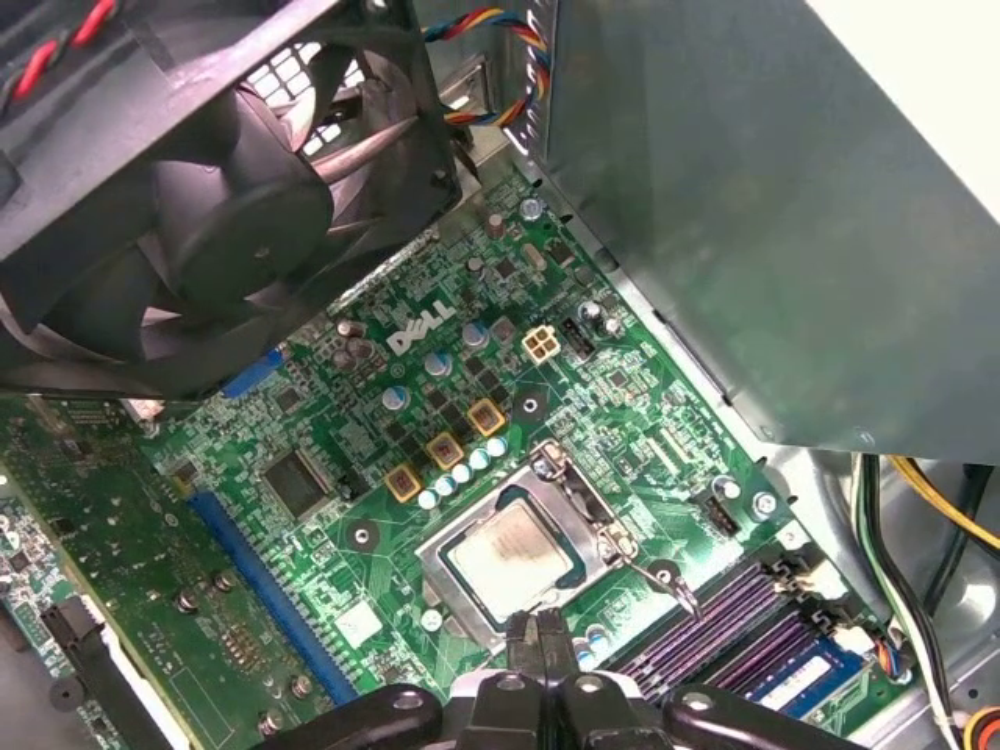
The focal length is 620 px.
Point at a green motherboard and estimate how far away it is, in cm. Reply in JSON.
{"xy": [480, 397], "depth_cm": 22.0}
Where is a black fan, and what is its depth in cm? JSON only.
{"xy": [210, 246], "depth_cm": 11.4}
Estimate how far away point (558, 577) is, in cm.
21.1
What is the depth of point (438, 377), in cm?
22.1
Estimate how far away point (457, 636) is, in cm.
21.5
